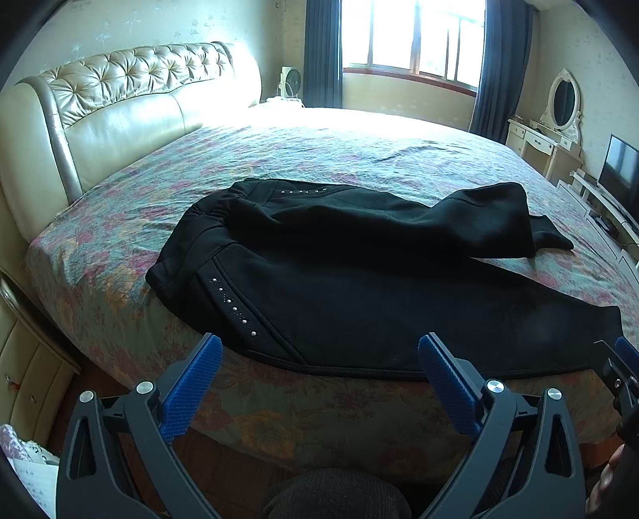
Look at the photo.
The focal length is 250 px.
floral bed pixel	(119, 255)
